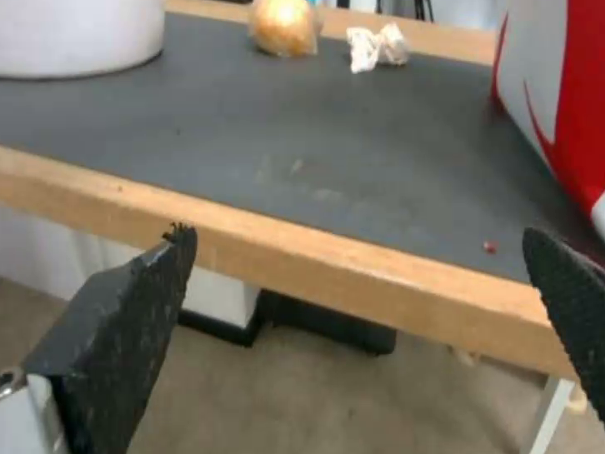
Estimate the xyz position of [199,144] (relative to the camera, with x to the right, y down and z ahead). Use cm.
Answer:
(-7.6, -4.6, 30.7)

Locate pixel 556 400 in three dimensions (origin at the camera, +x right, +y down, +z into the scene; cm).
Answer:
(58.6, 30.1, 88.4)

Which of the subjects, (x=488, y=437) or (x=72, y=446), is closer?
(x=72, y=446)

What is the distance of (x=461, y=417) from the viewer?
1.085m

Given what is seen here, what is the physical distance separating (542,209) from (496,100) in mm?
181

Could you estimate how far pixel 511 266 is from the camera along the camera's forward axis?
206 millimetres

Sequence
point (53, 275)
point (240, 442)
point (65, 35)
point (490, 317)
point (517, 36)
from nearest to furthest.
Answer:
point (490, 317) < point (517, 36) < point (65, 35) < point (240, 442) < point (53, 275)

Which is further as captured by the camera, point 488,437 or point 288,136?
point 488,437

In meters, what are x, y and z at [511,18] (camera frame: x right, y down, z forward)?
(0.159, -0.119, 0.299)

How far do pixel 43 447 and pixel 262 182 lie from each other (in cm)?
20.5

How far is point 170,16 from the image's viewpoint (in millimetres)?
610

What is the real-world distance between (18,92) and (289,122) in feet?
0.743

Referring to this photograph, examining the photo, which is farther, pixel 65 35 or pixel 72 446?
pixel 65 35

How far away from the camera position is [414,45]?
1.960 ft

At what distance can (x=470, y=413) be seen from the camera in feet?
3.606

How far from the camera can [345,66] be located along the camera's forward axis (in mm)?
468

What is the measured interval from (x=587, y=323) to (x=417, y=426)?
1074 mm

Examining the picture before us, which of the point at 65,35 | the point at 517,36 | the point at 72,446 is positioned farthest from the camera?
the point at 65,35

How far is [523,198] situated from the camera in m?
0.260

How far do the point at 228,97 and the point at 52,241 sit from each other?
1.163 m

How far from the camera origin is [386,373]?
1.172 meters

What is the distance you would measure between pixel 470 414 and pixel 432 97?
0.913m

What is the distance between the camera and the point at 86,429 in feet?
0.254
